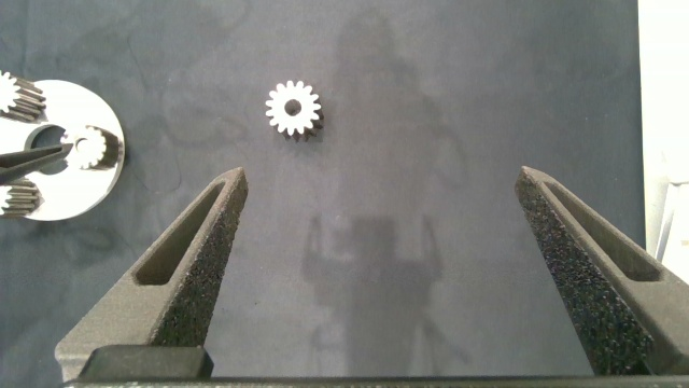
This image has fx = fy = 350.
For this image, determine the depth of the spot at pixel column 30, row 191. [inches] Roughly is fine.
13 in
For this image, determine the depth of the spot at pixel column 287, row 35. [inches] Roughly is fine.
14 in
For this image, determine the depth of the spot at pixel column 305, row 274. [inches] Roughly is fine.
13 in
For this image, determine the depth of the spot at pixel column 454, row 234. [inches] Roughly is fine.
13 in
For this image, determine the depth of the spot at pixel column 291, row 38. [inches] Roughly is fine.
14 in
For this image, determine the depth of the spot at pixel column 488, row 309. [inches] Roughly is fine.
13 in
